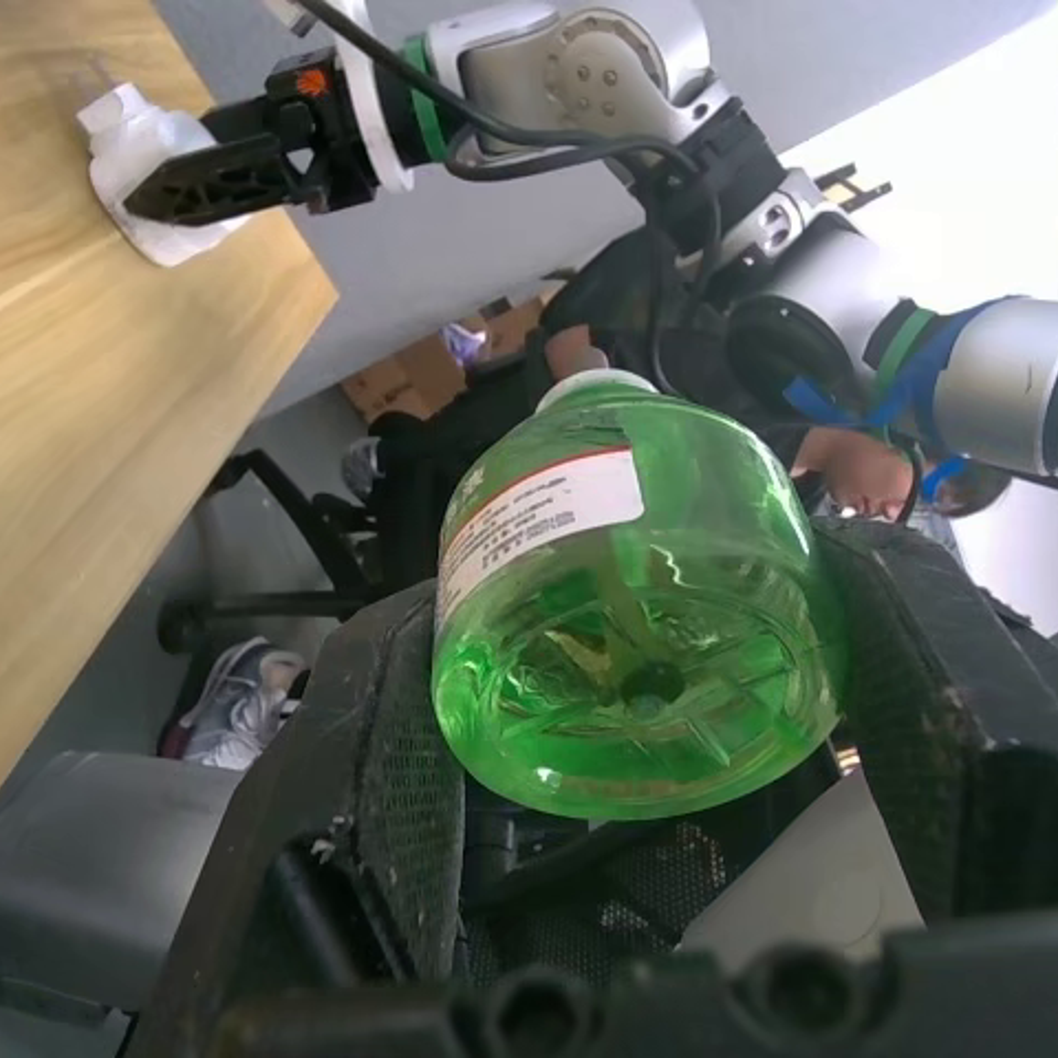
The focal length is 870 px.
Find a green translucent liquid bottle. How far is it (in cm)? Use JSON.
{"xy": [642, 644], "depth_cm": 8.6}
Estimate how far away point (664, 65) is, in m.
0.31
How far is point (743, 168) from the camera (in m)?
0.34
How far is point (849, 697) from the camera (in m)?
0.09
